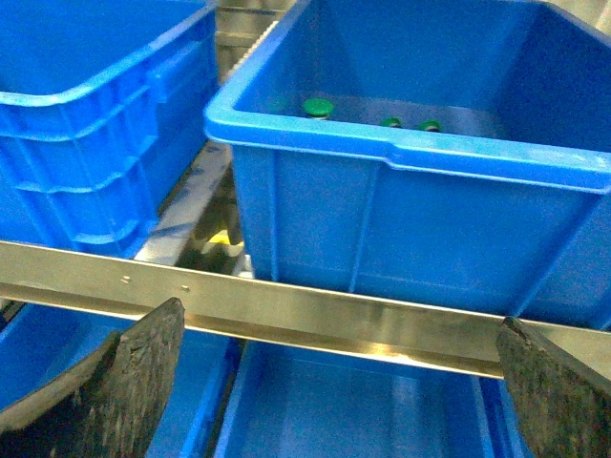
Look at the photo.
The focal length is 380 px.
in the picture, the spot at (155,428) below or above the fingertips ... below
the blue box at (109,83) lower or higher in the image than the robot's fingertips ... higher
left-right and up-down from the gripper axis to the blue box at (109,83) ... left 6.1 in; up 1.0 in
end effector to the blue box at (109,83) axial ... 8.9 in
